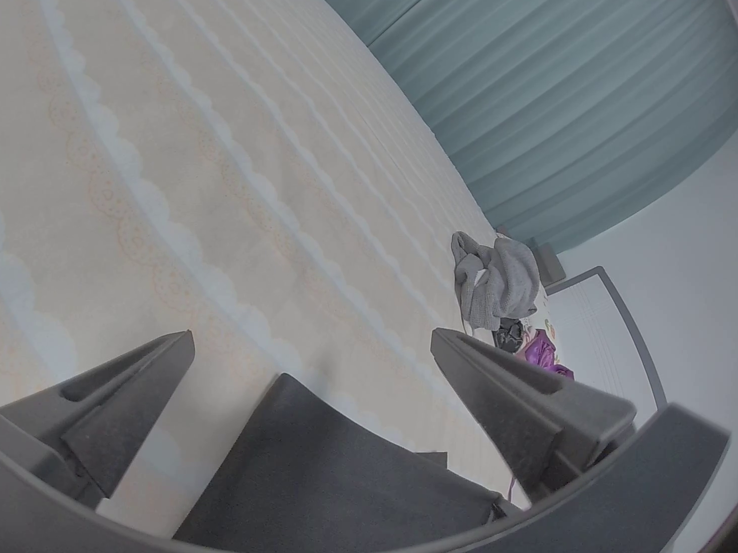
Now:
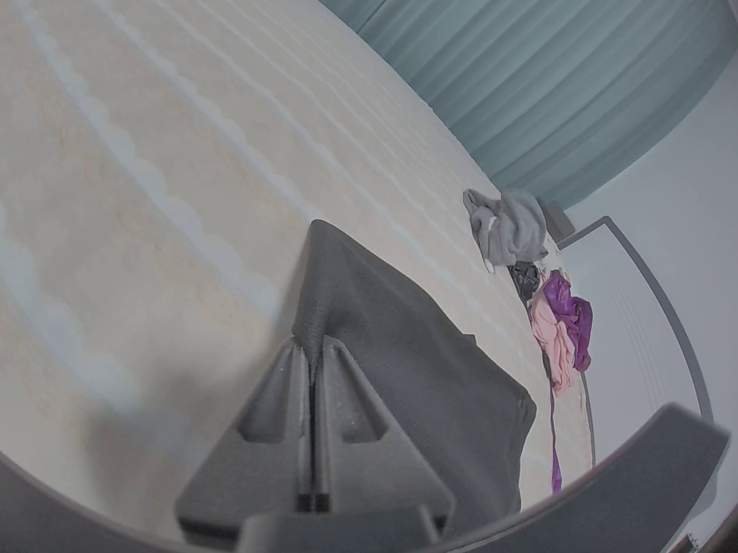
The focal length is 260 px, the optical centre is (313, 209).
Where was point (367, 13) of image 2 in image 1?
[381, 27]
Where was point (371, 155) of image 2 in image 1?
[338, 191]
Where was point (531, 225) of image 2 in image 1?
[523, 284]
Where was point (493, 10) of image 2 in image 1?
[511, 39]
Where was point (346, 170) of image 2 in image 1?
[293, 213]
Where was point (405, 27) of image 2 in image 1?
[418, 46]
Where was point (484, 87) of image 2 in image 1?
[492, 118]
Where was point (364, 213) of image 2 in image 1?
[302, 277]
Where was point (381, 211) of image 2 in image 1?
[330, 273]
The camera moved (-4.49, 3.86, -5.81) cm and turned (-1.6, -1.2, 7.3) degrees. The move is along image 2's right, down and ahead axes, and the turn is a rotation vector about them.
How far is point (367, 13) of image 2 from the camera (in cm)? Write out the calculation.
In image 1: (381, 27)
Lens distortion: too large to triangulate
Depth ≈ 126.2 cm
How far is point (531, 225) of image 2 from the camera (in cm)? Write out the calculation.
In image 1: (523, 284)
Lens distortion: too large to triangulate
Depth ≈ 41.4 cm
